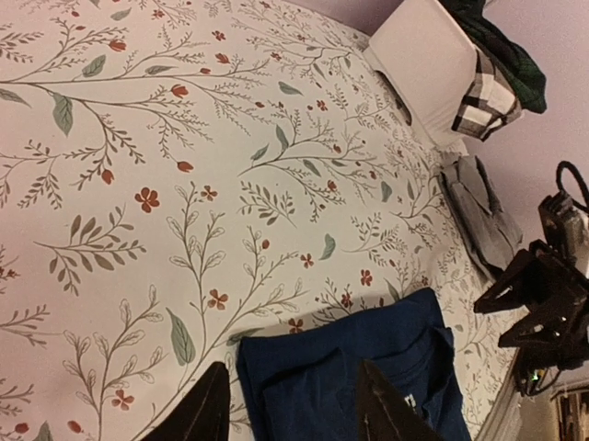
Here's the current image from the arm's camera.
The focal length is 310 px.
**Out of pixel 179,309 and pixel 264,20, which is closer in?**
pixel 179,309

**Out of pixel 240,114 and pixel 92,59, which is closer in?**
pixel 92,59

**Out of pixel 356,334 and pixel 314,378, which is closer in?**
pixel 314,378

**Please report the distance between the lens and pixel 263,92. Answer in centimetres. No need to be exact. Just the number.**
30

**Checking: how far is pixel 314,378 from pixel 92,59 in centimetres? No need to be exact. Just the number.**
29

